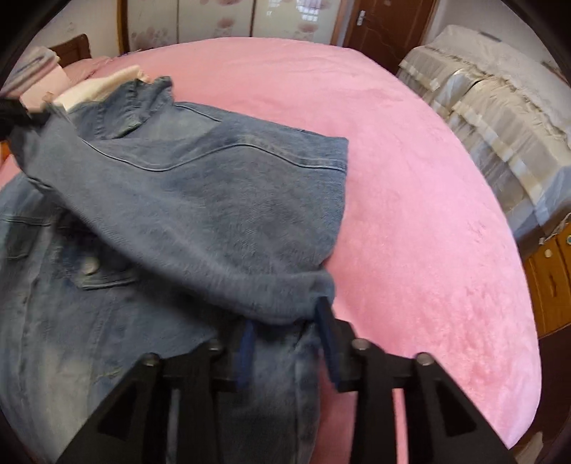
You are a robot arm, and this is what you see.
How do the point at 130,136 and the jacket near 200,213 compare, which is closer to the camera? The jacket near 200,213.
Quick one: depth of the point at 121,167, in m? 0.163 metres from the camera.
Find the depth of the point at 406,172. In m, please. Close to 0.225 metres.
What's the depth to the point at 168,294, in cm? 12.6 centimetres, roughly.
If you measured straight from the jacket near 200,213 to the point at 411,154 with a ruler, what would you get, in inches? About 10.9 inches.
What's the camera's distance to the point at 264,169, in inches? Close to 6.4 inches.
